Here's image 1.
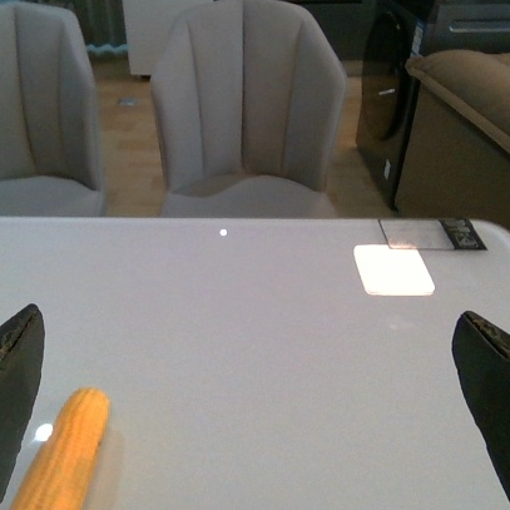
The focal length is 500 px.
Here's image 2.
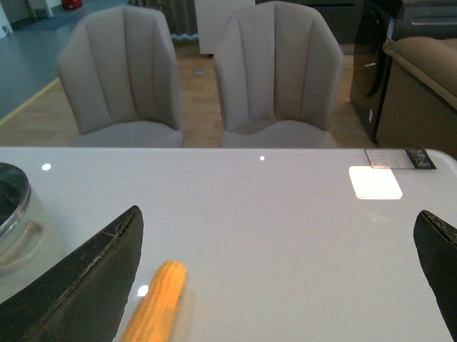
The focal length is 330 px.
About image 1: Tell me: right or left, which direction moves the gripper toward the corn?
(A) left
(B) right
A
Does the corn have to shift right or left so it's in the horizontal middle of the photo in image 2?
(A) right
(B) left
A
